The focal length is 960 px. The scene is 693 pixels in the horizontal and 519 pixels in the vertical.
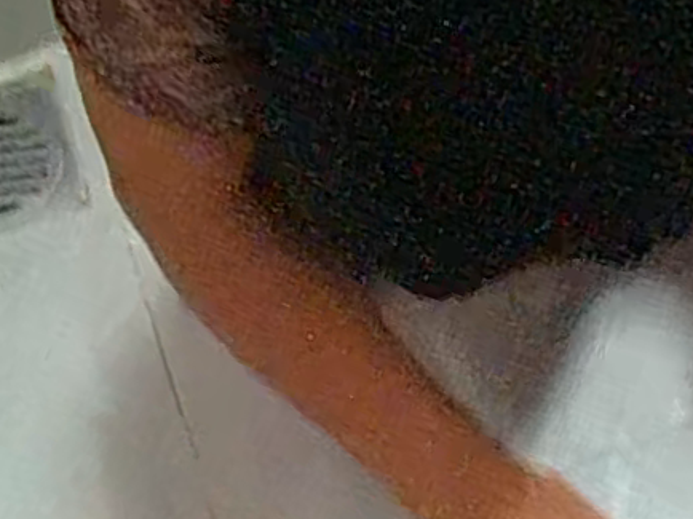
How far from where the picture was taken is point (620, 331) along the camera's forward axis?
51.0 cm

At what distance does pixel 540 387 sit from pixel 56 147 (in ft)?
1.049

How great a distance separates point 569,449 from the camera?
494mm

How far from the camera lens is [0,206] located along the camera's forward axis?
0.584 metres

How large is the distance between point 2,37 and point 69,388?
0.986ft

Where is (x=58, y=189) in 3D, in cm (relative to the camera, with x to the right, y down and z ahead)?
(-17.1, -4.0, 58.6)

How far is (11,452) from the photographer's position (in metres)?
0.519

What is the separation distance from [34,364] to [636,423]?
332mm

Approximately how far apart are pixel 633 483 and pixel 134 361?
0.913 ft

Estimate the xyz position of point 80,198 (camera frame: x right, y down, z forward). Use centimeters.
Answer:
(-15.7, -3.4, 58.1)

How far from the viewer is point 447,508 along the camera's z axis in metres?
0.426

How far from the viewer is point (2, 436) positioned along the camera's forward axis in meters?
0.522

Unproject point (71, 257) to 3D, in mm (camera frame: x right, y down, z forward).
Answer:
(-160, 0, 568)

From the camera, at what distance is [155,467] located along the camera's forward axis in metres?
0.510

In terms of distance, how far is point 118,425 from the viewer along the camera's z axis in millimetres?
522

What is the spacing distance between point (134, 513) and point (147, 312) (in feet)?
0.374

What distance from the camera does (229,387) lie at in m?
0.521
